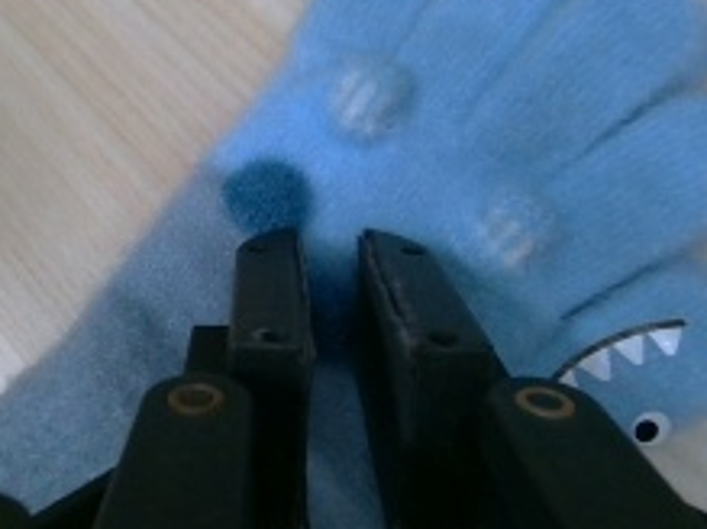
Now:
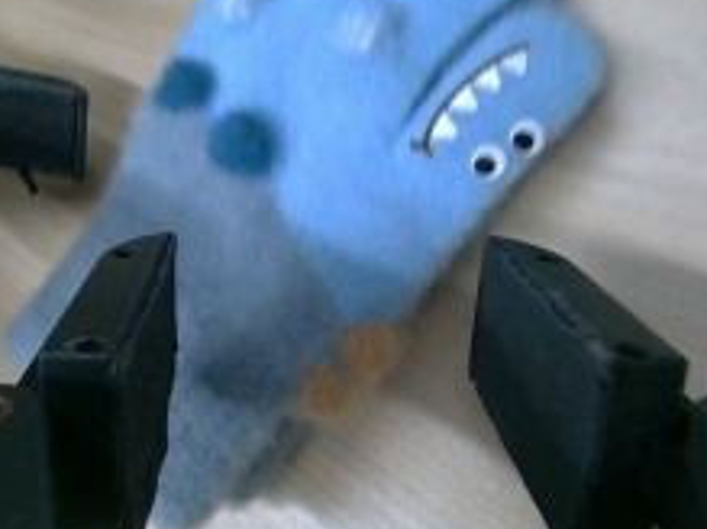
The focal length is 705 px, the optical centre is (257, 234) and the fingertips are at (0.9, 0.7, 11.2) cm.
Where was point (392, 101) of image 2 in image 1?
[517, 331]
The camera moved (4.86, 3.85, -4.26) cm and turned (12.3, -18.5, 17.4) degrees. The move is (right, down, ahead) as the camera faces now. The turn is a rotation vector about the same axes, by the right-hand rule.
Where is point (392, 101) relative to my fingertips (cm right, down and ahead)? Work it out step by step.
In image 1: (517, 331)
Lens distortion: small
With the camera's turn undone = (517, 331) rotated by (-12.3, 18.5, -17.4) degrees = (892, 383)
Disparity in x = 892 - 392 = 500 px
Pixels from centre = 892 - 257 = 635 px
Depth = (focal length * move right - pixels from centre * move ahead) / disparity = (705 * 4.86 - 635 * (-4.26)) / 500 = (3426.3 - (-2705.1)) / 500 = 6131.4 / 500 = 12.3 cm
Right of the camera = (x - centre x) * depth / focal length = (392 - 257) * 12.3 / 705 = 2.4 cm
Down from the camera = (y - centre y) * depth / focal length = (101 - 234) * 12.3 / 705 = -2.3 cm
From the fingertips = (right, down, depth) - fingertips = (2.4, -2.3, 12.3) - (0.9, 0.7, 11.2) = (1.5, -3.0, 1.1) cm
Between the fingers? no
